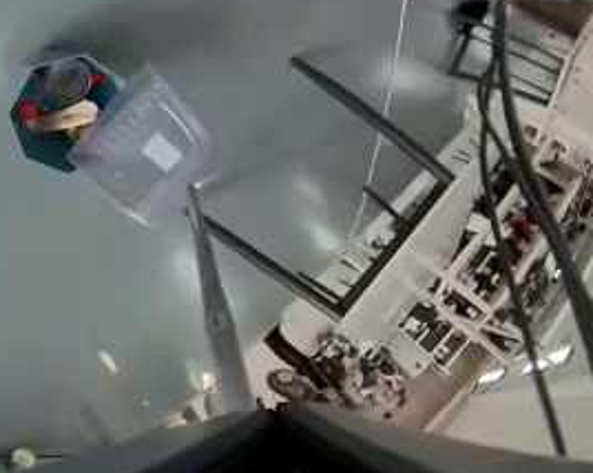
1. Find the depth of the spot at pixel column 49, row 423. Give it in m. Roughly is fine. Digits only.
1.3
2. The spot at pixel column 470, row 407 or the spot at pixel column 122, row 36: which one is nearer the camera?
spot at pixel column 122, row 36
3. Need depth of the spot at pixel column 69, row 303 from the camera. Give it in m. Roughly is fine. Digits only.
1.0
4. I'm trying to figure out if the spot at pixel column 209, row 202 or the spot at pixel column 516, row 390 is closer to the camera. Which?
spot at pixel column 209, row 202
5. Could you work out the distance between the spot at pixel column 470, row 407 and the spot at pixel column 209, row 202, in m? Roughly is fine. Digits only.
6.3
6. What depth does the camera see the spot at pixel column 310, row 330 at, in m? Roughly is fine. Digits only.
4.3
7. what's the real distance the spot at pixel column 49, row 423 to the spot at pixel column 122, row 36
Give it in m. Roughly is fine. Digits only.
1.8
